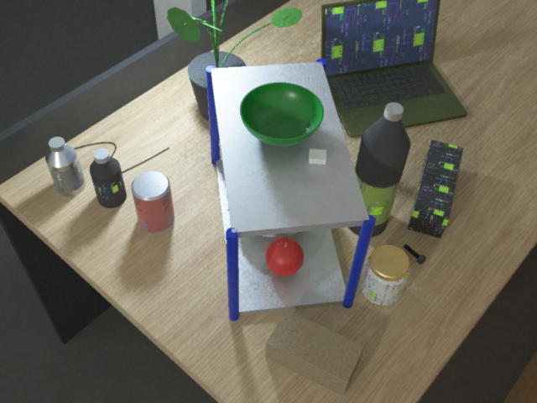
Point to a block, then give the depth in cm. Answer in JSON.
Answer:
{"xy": [317, 156], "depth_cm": 101.9}

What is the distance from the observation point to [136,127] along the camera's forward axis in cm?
143.2

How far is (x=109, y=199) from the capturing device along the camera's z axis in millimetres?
1258

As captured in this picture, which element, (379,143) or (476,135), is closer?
(379,143)

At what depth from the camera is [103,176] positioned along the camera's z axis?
120.7cm

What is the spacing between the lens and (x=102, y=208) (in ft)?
4.20

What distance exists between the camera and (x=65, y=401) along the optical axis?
1.74m

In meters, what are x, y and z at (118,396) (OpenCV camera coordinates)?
(-0.426, 0.554, 1.753)

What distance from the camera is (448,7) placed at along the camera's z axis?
1.78 meters

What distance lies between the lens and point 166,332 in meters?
1.11

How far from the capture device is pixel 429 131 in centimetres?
145.5

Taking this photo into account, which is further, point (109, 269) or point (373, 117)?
point (373, 117)

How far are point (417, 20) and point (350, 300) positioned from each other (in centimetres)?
77.2

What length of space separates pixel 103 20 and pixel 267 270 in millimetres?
2098

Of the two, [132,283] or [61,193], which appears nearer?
[132,283]

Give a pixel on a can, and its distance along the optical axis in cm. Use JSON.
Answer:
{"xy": [153, 201], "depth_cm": 116.5}

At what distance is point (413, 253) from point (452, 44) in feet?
2.39

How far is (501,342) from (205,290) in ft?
3.75

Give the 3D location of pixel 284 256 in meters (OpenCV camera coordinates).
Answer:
(0.028, 0.100, 1.125)
